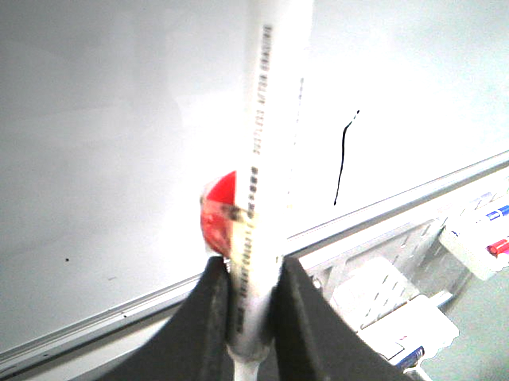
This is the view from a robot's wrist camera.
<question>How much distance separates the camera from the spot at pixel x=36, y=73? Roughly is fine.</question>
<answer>approx. 6 inches</answer>
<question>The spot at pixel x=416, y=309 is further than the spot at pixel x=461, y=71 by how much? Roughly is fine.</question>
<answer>approx. 15 inches</answer>
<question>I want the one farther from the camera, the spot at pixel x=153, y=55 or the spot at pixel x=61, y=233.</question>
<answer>the spot at pixel x=61, y=233</answer>
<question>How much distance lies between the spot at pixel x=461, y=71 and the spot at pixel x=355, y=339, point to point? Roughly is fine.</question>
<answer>approx. 12 inches</answer>
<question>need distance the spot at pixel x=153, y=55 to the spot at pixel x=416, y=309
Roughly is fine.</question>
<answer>approx. 27 inches</answer>
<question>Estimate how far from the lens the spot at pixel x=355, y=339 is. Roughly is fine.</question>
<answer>approx. 3 inches</answer>
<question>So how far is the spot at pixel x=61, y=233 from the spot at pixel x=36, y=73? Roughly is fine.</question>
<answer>approx. 3 inches</answer>
